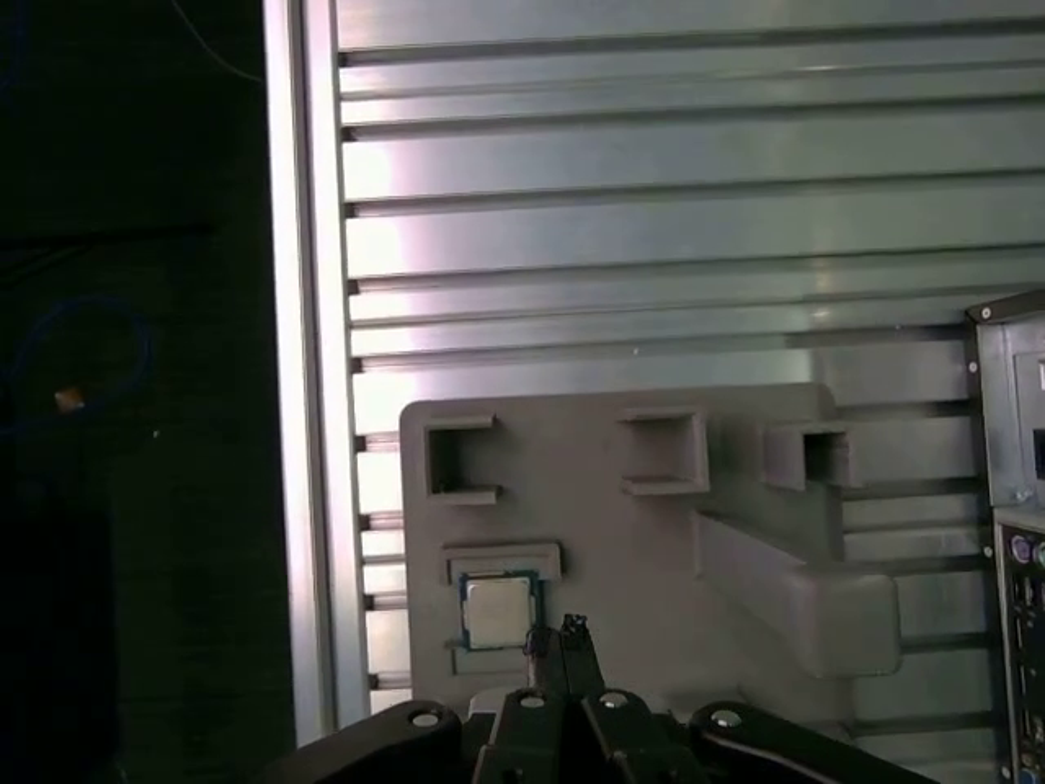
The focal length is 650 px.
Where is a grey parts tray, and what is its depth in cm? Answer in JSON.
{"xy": [665, 515], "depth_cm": 32.0}
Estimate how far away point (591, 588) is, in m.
0.319
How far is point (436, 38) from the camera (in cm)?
33.5
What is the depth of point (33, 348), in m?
1.177
